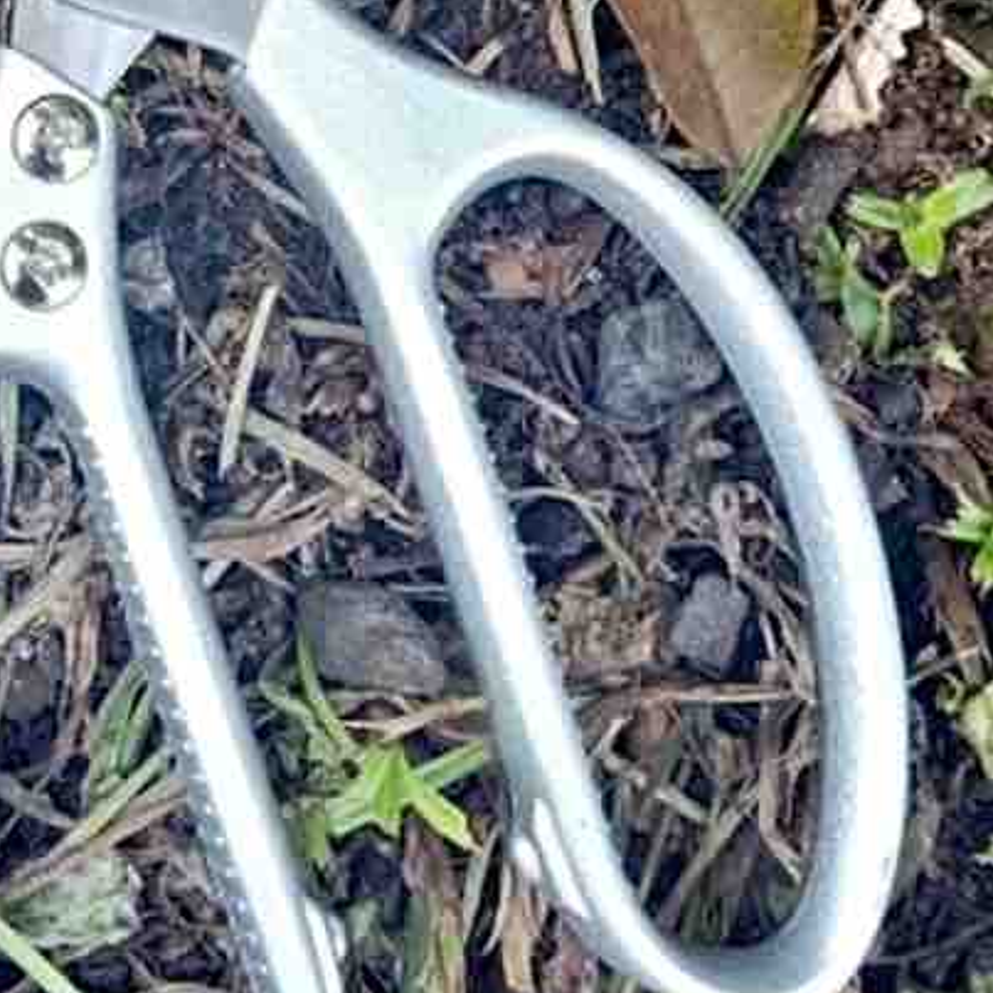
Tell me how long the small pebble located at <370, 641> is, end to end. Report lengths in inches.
Looks like 0.6 in.
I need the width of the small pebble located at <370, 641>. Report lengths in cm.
About 1.0 cm, judging by the image.
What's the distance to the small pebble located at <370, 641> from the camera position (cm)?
About 40.5 cm from the camera.
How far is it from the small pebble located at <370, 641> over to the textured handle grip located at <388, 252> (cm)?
My estimate is 4.1 cm.
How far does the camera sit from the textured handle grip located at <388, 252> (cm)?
I'd say 39.1 cm.
